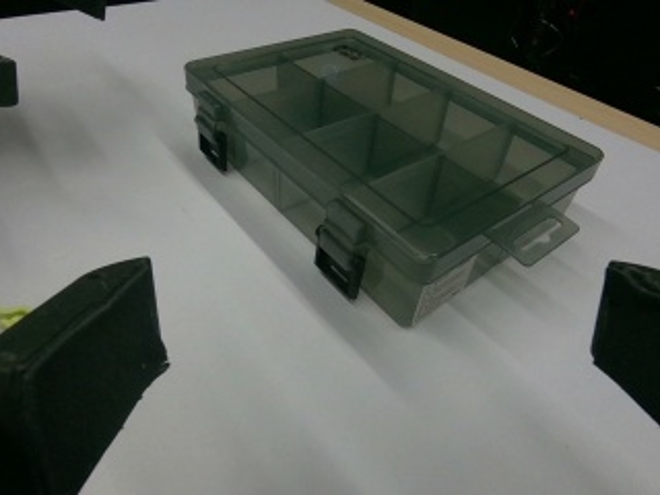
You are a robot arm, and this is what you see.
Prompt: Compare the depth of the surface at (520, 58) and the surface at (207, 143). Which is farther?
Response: the surface at (520, 58)

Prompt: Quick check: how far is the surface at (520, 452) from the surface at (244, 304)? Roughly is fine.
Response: 0.12 m

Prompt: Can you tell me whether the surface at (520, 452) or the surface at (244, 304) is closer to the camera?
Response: the surface at (520, 452)

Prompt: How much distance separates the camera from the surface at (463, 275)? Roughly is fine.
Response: 0.19 m

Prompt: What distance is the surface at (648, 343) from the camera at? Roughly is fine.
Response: 0.08 m

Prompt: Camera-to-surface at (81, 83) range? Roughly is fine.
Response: 0.34 m

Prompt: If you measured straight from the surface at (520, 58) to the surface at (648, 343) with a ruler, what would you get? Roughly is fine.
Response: 1.89 m

